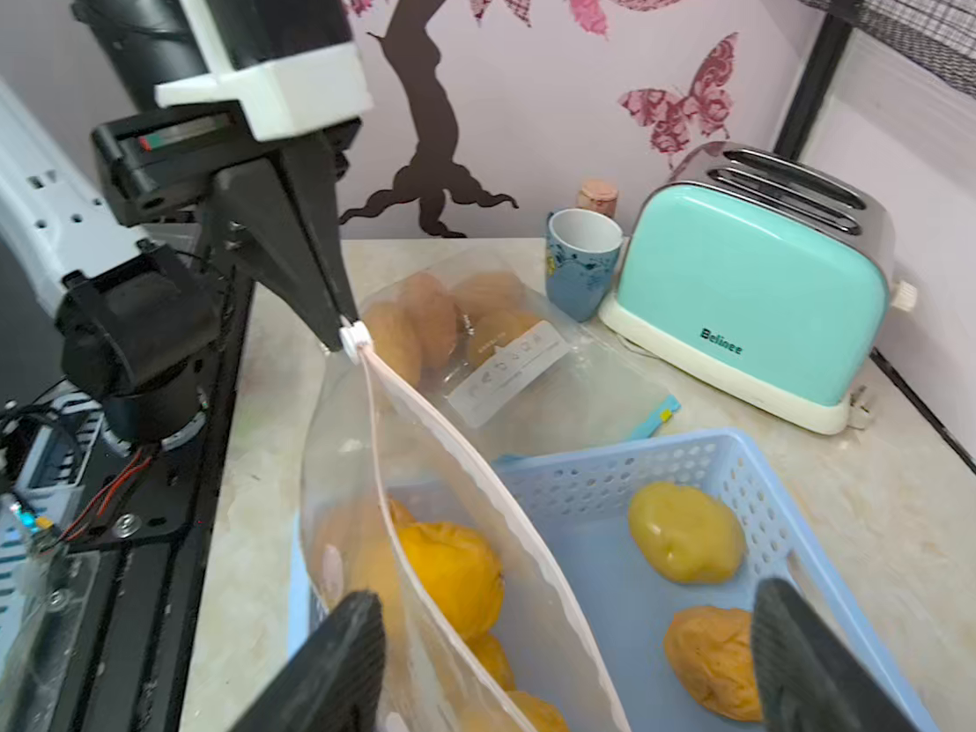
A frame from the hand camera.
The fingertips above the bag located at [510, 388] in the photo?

No.

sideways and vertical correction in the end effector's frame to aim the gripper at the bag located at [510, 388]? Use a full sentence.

In gripper coordinates, pointing the fingers straight at the bag located at [510, 388] calls for a shift of 5.6 centimeters to the left and 22.6 centimeters down.

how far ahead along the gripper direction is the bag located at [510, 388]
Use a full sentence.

Depth-wise, along the approach, the bag located at [510, 388] lies in front of the fingers by 37.0 centimeters.

